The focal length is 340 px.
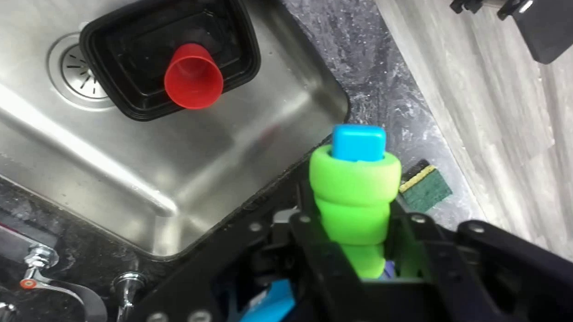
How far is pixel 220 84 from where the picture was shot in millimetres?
466

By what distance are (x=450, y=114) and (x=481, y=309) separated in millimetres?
1821

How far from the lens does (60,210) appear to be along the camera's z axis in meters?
0.45

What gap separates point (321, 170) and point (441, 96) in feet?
5.50

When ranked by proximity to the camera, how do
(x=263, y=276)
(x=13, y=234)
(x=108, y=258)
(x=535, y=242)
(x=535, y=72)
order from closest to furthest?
(x=263, y=276) < (x=13, y=234) < (x=108, y=258) < (x=535, y=72) < (x=535, y=242)

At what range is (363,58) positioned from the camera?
441 mm

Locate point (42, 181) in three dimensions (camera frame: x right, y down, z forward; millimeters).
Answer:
(-345, 29, 474)

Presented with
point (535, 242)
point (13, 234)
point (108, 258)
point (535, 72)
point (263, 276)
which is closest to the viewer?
point (263, 276)

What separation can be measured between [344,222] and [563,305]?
73mm

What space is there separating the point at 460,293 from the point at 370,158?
7.3 cm

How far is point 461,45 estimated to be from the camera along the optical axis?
4.921 ft

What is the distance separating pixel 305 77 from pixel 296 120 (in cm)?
7.4

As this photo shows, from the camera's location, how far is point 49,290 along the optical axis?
0.52 metres

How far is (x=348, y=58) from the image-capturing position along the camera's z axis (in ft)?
1.43

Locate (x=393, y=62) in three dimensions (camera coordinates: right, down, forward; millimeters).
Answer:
(144, -133, 456)

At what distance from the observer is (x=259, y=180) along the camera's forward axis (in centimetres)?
55.8

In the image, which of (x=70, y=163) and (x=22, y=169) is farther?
(x=70, y=163)

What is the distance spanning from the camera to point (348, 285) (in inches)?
3.29

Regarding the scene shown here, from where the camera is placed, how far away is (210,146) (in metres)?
0.61

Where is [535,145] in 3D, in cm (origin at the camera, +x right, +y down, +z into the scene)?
(144.4, -9.2, 198.0)

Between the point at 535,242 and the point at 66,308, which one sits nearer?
the point at 66,308

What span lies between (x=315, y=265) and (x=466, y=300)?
0.120ft

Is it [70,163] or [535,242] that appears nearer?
[70,163]
